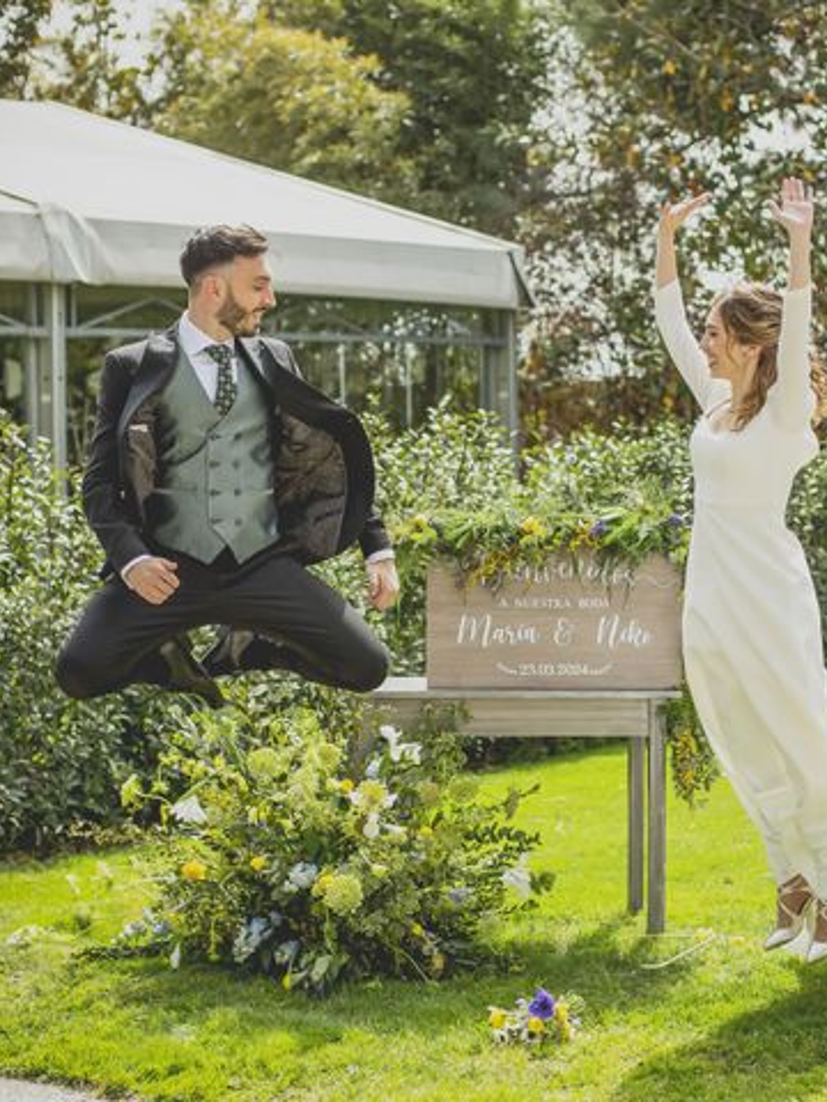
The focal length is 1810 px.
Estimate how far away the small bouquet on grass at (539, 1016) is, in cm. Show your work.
Edges: (487, 1021), (576, 1014)
True span ≈ 24.2 cm
Span in the image = √((576 − 487)² + (1021 − 1014)²) = 89 px
Depth = focal length × true span / span in the image = 1810 × 24.2 / 89 = 492.2 cm
